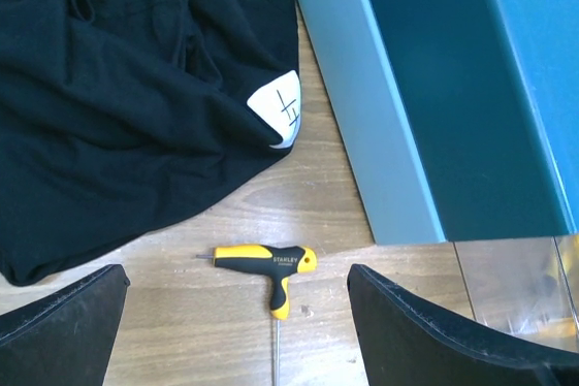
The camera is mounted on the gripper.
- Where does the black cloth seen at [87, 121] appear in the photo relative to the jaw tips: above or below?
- above
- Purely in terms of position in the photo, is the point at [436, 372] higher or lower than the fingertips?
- lower
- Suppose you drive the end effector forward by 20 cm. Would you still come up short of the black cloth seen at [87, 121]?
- nope
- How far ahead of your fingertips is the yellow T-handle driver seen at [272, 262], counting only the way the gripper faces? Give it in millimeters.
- about 87 mm
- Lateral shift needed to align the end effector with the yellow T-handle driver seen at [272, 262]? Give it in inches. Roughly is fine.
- 1 in to the right
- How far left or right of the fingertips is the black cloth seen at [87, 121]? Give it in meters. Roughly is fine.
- 0.09 m to the left
